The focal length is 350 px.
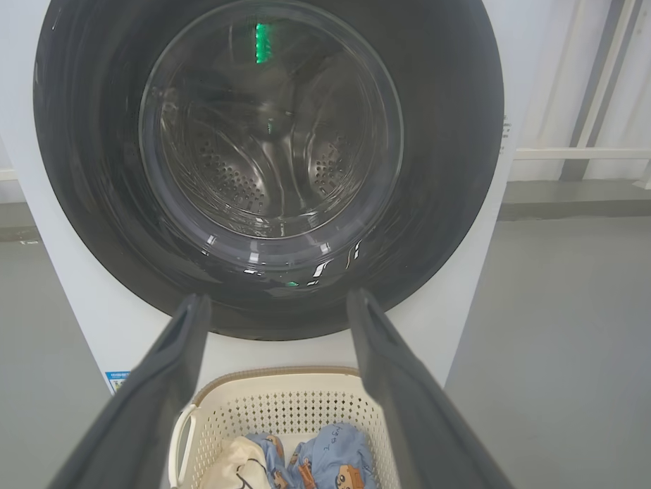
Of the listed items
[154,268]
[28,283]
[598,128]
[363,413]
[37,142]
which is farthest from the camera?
[598,128]

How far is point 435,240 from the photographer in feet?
1.410

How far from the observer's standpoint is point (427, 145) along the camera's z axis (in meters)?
0.387

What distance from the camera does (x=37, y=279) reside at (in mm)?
918

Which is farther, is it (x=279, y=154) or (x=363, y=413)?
(x=363, y=413)

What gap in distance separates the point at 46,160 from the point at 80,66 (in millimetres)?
105

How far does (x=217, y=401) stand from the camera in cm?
51.0

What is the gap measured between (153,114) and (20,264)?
3.309 feet

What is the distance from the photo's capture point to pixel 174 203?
0.417 meters

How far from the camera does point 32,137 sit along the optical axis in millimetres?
330

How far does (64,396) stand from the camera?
0.606 m

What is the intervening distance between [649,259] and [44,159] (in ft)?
4.883

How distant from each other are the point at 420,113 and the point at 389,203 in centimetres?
11.1

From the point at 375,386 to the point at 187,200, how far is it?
0.398 meters

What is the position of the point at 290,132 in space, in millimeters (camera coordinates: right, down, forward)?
(-43, -139, 425)

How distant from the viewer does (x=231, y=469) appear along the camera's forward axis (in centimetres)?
44.9

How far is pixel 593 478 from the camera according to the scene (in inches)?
21.33

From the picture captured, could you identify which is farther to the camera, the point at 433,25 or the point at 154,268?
the point at 154,268

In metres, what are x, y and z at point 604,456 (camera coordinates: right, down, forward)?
(0.437, 0.332, 0.574)

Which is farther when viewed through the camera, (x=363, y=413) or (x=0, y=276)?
(x=0, y=276)

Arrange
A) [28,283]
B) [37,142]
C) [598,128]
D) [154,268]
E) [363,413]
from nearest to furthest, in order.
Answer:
[37,142] < [154,268] < [363,413] < [28,283] < [598,128]

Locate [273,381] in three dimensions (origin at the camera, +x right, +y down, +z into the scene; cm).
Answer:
(-8.2, 21.5, 54.3)

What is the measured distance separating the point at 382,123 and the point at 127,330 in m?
0.441
